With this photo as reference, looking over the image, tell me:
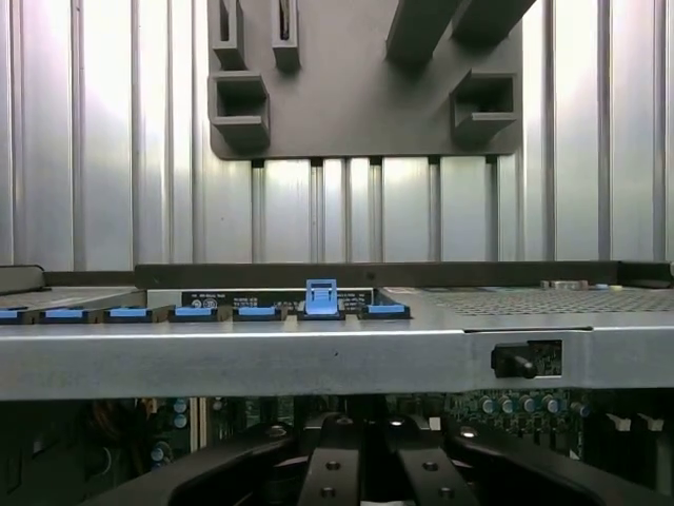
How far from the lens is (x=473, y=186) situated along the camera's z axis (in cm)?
28.3

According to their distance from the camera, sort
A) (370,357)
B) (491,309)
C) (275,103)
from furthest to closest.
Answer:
(275,103) → (491,309) → (370,357)

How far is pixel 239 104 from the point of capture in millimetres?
259

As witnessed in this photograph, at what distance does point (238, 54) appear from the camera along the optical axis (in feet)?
0.832

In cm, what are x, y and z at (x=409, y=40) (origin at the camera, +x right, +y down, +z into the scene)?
(4.4, -13.2, 25.0)

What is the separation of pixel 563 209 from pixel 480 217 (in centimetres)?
5.9

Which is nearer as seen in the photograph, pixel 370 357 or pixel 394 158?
pixel 370 357

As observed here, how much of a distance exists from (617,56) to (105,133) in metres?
0.356

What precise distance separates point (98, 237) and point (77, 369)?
19.6 cm

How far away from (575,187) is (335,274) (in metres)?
0.178

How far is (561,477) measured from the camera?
0.080 m

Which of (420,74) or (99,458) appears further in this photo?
(420,74)

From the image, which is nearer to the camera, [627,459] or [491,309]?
[491,309]

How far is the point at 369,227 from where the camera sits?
0.923ft

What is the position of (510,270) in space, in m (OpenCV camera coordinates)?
(0.112, 0.008, 0.265)

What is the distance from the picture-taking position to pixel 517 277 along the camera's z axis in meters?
0.265

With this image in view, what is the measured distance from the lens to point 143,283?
10.34 inches

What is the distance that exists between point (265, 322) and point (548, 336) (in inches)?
3.17

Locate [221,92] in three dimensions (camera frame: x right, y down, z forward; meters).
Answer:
(-0.068, -0.098, 0.244)

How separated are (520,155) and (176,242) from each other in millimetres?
242

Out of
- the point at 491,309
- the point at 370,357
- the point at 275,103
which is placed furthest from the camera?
the point at 275,103

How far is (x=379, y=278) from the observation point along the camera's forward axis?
26.4 centimetres

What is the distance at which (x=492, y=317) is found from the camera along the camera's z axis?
0.133 m
